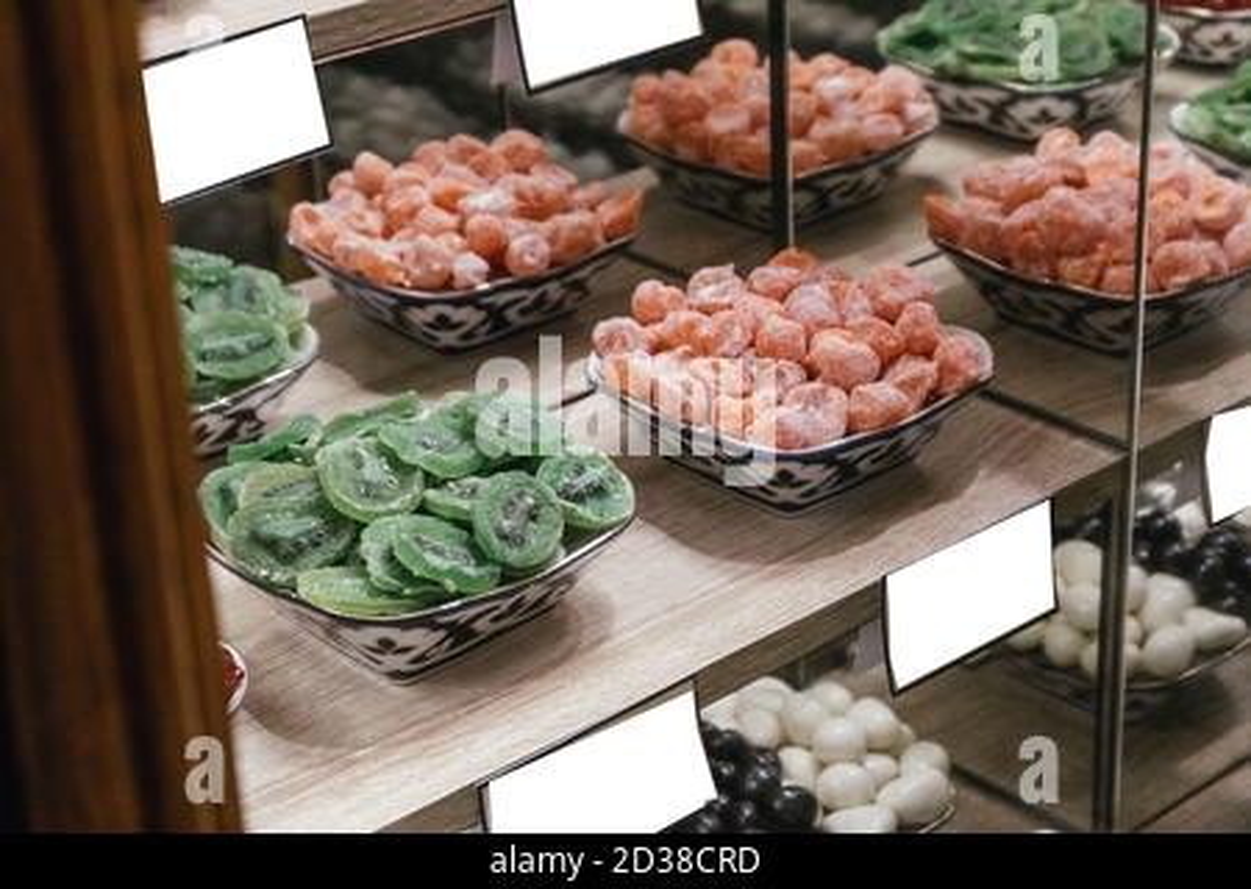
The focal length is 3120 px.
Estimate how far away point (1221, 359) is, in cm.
165.6
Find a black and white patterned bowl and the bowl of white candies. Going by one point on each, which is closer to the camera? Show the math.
Black and white patterned bowl: pixel (432, 623), depth ≈ 135.2 cm
Bowl of white candies: pixel (843, 754), depth ≈ 179.0 cm
Comparison: 135.2 < 179.0
Closer to the camera: black and white patterned bowl
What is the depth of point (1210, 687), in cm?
186.7
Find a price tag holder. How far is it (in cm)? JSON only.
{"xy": [610, 776], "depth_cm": 137.3}
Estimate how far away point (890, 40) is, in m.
1.912
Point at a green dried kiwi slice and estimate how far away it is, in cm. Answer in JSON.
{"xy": [351, 593], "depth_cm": 135.5}
